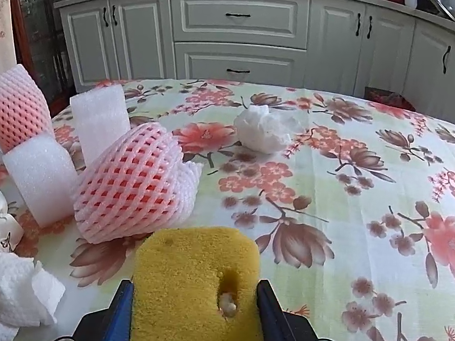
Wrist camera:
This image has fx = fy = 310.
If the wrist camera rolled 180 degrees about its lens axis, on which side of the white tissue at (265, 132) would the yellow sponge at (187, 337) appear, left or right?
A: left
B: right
B
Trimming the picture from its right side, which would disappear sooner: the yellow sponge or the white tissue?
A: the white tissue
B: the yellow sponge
A
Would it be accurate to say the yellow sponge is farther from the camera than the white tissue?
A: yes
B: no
B
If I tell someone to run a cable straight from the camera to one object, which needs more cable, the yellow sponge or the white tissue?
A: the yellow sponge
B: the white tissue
B
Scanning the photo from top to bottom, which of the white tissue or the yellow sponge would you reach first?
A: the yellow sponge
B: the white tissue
B
